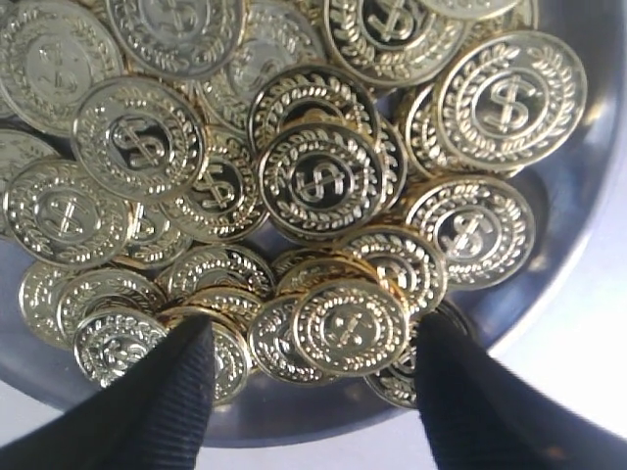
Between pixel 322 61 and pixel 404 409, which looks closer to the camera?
pixel 322 61

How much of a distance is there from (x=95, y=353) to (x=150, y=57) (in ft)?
0.292

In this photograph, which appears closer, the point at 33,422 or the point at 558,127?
the point at 558,127

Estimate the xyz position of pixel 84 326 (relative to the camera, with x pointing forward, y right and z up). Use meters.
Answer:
(0.142, -0.066, -0.032)

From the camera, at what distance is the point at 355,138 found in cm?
11.6

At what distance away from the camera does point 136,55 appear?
0.377 feet

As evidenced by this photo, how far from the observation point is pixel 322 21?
10.8 cm

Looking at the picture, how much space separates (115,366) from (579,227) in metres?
0.139

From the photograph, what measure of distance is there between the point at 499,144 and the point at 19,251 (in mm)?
133

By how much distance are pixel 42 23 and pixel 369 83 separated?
7.7 cm

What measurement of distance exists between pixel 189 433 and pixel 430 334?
55 mm

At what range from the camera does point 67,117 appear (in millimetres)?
122

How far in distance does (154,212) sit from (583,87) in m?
0.108

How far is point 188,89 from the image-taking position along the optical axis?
0.118m

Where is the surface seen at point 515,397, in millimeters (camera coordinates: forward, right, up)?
(80, 34, -30)

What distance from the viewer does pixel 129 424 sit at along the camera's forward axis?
7.1 centimetres

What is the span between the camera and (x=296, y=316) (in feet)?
0.438

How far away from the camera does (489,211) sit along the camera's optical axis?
0.120m

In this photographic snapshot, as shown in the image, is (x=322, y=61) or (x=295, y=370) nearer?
(x=322, y=61)

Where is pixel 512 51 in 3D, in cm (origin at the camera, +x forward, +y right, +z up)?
(10.3, 4.2, 3.5)

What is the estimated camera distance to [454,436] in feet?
0.308
